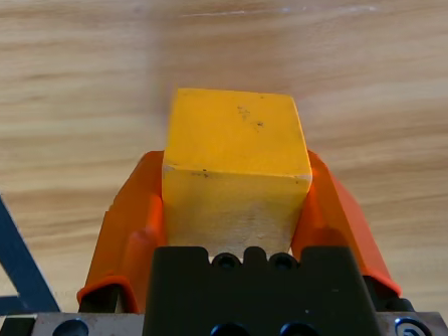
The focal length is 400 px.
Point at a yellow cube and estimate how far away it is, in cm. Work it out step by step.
Location: (237, 176)
Edge pixels: (162, 169), (311, 178)
Span in pixels = sqrt((311 - 162)^2 + (178 - 169)^2) = 149 px
Real span ≈ 4.2 cm
Distance from the camera = focal length * real span / span in pixels = 400 * 4.2 / 149 = 11.3 cm
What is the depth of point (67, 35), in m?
0.144
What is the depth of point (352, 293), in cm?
7.3
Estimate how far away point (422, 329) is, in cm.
7.7
